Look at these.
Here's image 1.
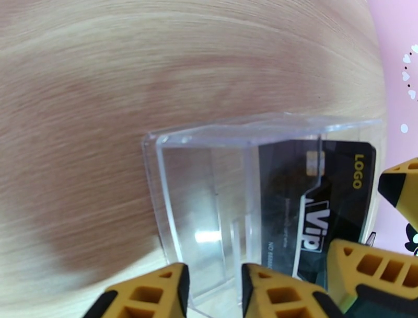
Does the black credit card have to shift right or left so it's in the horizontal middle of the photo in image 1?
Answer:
left
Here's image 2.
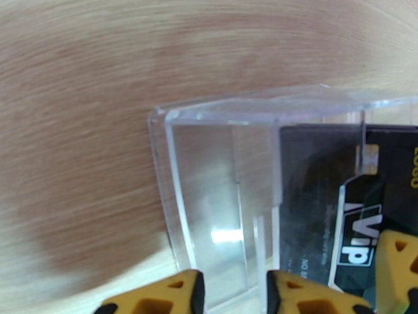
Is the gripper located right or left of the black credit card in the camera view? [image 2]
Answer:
left
